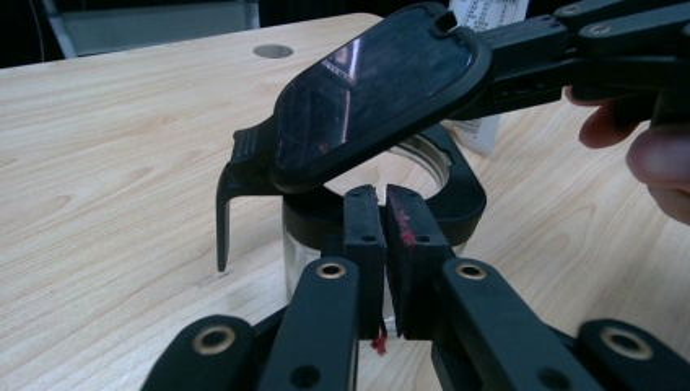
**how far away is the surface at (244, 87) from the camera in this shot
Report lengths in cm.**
35.9

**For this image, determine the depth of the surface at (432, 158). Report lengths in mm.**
153

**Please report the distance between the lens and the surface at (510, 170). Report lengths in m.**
0.285

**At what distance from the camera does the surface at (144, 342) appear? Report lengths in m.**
0.158

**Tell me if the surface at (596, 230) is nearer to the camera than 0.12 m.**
no

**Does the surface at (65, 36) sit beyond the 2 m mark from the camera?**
no

